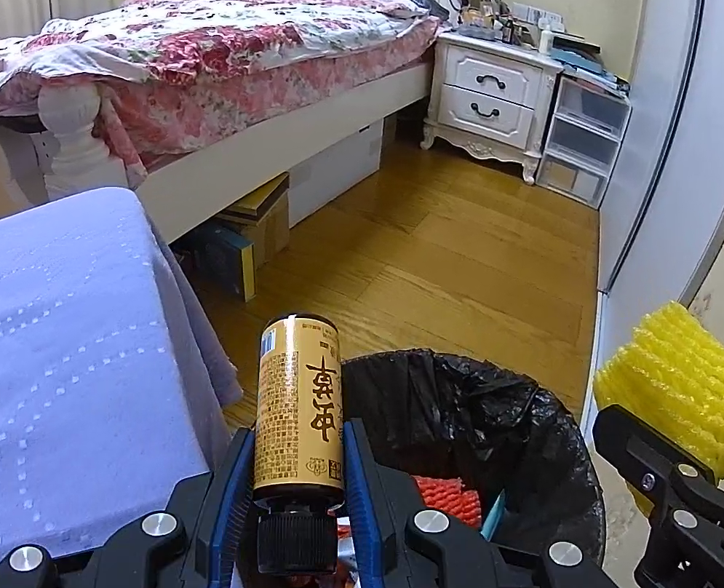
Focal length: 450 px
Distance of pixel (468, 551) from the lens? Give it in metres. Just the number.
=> 0.069
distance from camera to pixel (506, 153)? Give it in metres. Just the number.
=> 1.810
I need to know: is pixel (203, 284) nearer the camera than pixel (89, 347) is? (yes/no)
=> No.
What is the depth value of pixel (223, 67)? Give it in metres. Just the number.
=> 0.728
